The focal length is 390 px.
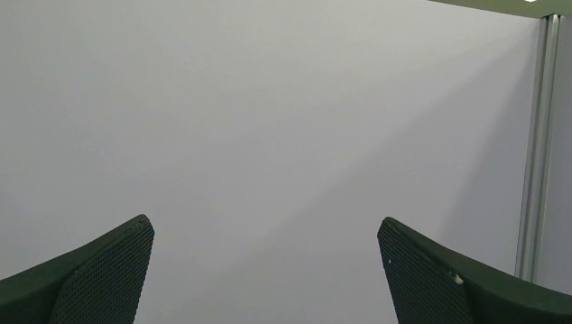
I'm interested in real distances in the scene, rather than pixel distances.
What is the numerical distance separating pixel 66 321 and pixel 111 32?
560 mm

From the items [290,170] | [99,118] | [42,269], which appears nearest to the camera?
[42,269]

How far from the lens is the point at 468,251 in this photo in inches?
31.95

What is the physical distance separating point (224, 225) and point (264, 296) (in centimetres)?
14.7

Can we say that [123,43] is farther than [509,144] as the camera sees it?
No

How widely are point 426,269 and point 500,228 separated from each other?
0.85 meters

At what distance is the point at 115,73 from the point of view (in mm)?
558

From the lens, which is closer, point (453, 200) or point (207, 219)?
point (207, 219)

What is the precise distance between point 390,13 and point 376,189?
320mm

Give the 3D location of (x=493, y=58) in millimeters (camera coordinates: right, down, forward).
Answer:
(421, -210, 804)

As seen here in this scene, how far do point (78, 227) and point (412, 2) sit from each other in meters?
0.69

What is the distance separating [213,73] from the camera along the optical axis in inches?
23.97

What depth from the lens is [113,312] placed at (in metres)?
0.11

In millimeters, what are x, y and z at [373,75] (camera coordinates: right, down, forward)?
(156, -155, 709)

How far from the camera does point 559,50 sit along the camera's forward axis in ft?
2.73

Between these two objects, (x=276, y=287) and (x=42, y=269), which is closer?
(x=42, y=269)

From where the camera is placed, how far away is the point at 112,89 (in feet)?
1.83

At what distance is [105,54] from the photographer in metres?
0.55

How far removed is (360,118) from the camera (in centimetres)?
70.5

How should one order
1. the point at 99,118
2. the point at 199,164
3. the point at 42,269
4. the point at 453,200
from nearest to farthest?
1. the point at 42,269
2. the point at 99,118
3. the point at 199,164
4. the point at 453,200

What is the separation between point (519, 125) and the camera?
0.84 m

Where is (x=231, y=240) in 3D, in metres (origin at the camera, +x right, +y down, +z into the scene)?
(-0.090, 0.129, 0.632)

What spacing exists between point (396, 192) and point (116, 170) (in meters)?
0.49
